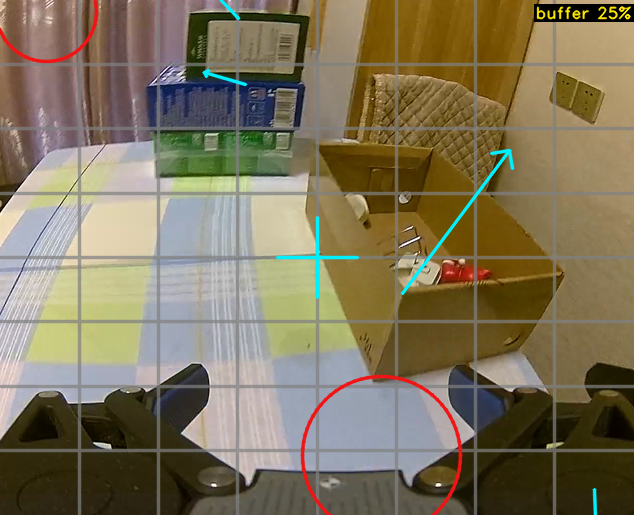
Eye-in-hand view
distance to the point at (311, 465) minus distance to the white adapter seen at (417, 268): -18.0 centimetres.
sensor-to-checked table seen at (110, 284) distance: 44.8 centimetres.
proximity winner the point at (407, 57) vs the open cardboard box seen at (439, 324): The open cardboard box seen at (439, 324).
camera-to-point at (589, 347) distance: 75.8 centimetres.
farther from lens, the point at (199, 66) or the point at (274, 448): The point at (199, 66).
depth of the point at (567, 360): 83.0 centimetres.
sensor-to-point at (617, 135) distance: 63.8 centimetres.
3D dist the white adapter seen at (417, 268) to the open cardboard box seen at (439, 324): 14.7 centimetres.
